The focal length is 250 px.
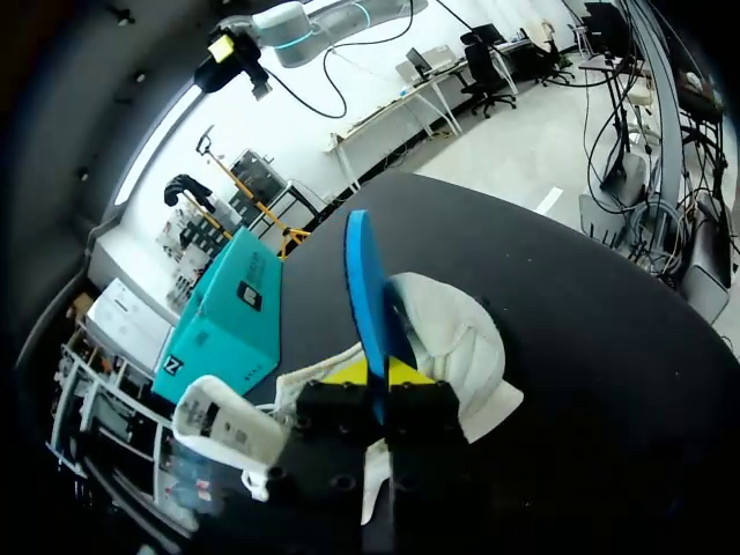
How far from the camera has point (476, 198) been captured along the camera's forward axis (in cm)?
32.4

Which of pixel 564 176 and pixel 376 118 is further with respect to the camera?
pixel 376 118

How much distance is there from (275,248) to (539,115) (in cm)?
359.5

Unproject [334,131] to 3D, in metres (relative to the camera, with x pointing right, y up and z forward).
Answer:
(-0.502, 1.733, 2.616)

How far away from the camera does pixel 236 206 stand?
2363 millimetres

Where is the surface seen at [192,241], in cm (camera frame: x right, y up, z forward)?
(-222.8, 37.7, 233.8)

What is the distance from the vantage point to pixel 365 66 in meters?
2.27

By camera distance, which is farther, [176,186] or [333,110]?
[333,110]

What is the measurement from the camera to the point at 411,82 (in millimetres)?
2460

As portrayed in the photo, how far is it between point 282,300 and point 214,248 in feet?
8.68

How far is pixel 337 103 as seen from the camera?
2.44 m

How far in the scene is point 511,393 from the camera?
14.2 centimetres

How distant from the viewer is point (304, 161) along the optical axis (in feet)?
8.85

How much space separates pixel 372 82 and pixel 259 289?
3.13 meters

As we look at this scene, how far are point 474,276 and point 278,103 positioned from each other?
10.143 feet

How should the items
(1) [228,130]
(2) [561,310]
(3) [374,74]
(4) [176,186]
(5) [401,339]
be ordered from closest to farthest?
(5) [401,339] → (2) [561,310] → (4) [176,186] → (1) [228,130] → (3) [374,74]

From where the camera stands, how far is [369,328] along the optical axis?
3.96 inches

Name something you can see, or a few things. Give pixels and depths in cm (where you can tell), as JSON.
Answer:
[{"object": "insole", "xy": [364, 289], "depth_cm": 10.2}, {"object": "shoe", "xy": [458, 341]}]
